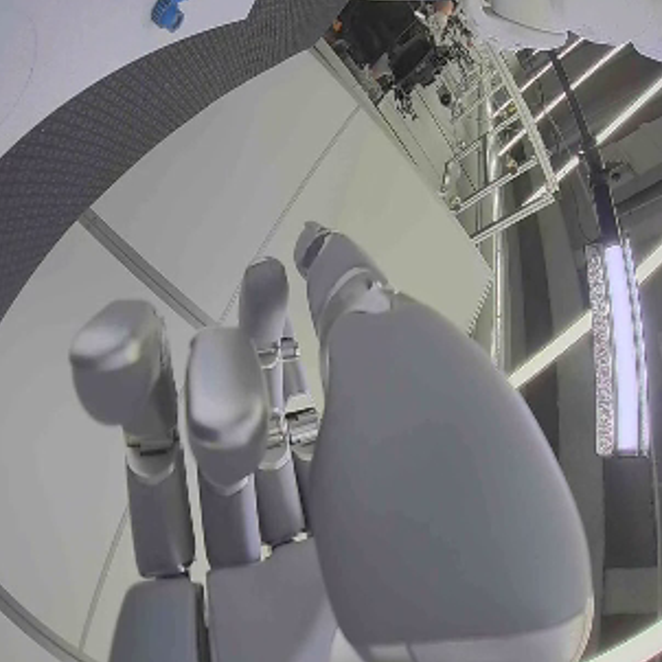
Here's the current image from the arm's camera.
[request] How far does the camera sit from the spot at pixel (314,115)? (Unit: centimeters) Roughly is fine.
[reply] 110 cm
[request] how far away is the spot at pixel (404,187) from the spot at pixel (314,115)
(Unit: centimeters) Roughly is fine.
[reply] 48 cm
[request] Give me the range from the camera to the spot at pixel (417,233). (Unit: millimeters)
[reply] 1332 mm
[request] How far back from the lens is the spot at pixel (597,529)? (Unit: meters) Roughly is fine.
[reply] 1.32 m
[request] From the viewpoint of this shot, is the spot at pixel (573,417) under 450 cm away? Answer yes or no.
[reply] yes
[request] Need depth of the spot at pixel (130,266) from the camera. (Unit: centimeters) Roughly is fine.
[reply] 86 cm
